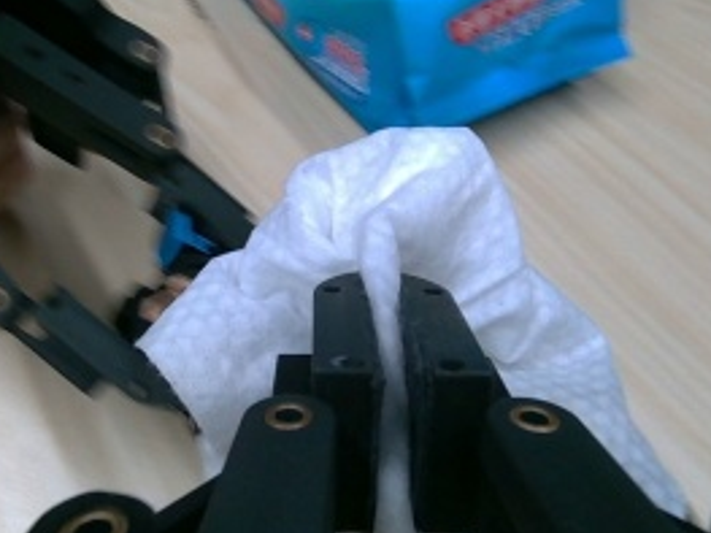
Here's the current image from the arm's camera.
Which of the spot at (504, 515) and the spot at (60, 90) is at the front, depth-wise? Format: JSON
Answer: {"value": "spot at (504, 515)"}
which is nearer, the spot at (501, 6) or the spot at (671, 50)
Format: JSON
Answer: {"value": "spot at (501, 6)"}
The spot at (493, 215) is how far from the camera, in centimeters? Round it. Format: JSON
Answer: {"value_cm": 10}
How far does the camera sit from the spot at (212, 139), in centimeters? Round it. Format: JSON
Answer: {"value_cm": 24}
